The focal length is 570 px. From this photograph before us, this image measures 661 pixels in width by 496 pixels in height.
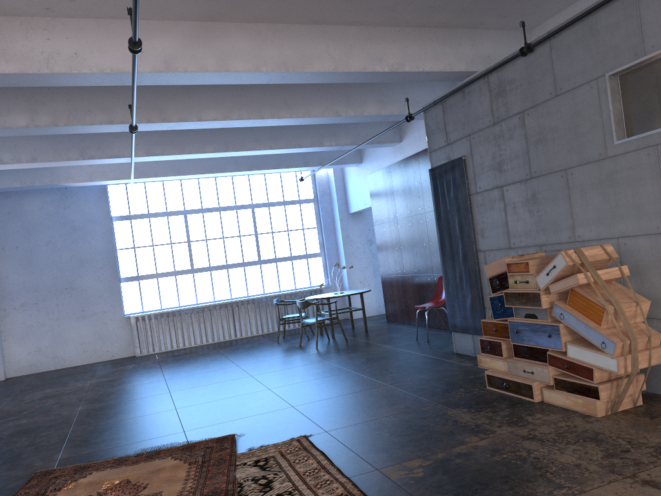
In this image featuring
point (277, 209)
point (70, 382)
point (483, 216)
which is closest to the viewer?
point (483, 216)

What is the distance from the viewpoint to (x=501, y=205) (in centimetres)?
641

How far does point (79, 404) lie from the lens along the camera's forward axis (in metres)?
7.61

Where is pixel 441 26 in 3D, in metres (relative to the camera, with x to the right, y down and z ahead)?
(0.99, -2.70, 6.58)

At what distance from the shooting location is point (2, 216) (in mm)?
11358

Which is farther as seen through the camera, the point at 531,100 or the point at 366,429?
the point at 531,100

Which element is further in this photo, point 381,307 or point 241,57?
point 381,307

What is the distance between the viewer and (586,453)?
12.2ft

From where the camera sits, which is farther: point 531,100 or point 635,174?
point 531,100

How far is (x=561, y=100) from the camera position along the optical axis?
17.6 feet

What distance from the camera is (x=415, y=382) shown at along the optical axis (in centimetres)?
635

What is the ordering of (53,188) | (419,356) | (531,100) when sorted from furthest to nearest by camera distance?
(53,188) → (419,356) → (531,100)

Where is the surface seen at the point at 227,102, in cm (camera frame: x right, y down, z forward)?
(-168, -208, 753)

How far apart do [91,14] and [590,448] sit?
5.46m

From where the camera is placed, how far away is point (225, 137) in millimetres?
9486

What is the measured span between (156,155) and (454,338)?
5433mm

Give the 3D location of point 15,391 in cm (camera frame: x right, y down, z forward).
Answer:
(-559, 216, 943)

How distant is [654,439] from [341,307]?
10342 mm

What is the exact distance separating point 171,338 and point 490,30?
8.91m

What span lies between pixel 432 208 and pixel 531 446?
629 centimetres

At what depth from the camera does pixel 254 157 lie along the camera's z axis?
11.6 metres

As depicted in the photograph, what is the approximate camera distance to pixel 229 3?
534cm

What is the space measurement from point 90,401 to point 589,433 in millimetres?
6434
